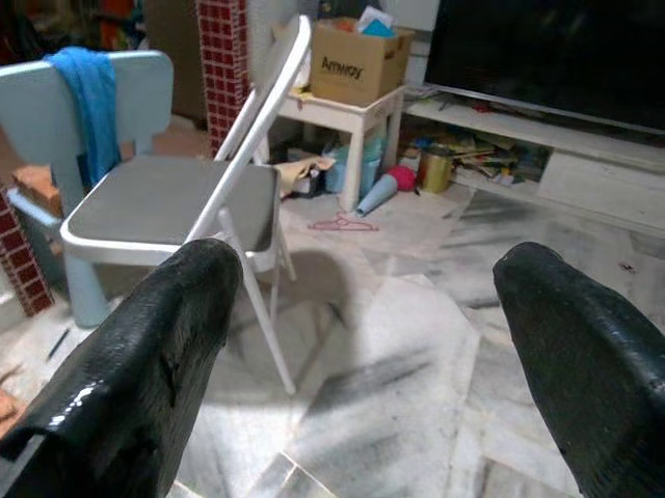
Which is nearer to the camera, would you say: the spot at [387, 120] or the spot at [328, 474]? the spot at [328, 474]
Is the spot at [15, 303] more distant from the camera than 1800 millimeters? no
Tell me the distance from the camera to the spot at [400, 291]. 1251 millimeters
Need the closer of the spot at [433, 462] and the spot at [541, 325] to the camera. the spot at [541, 325]
How far does the spot at [116, 229] lie from the point of view of this shot? 728 millimeters
